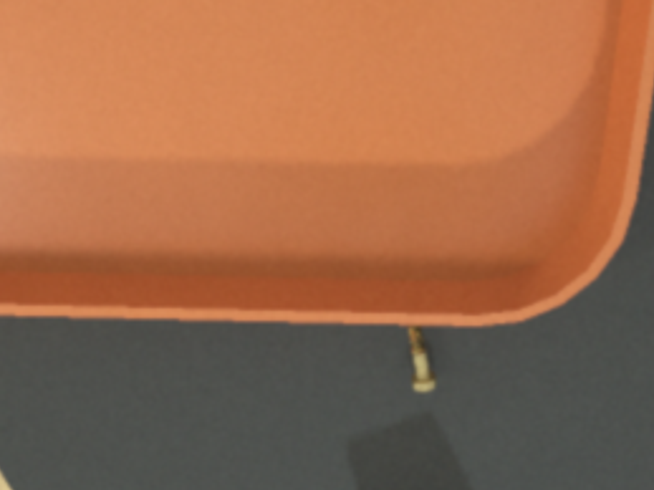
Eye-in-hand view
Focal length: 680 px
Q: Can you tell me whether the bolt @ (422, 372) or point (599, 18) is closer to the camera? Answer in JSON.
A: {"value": "point (599, 18)"}
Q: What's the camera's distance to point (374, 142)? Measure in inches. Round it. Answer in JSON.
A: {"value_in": 7}
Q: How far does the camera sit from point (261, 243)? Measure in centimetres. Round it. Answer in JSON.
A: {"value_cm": 20}
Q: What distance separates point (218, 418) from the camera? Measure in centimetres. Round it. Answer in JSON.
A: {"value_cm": 23}
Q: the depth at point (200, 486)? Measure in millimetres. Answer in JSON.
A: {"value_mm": 237}
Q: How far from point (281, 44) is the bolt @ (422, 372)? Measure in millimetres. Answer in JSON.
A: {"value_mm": 104}
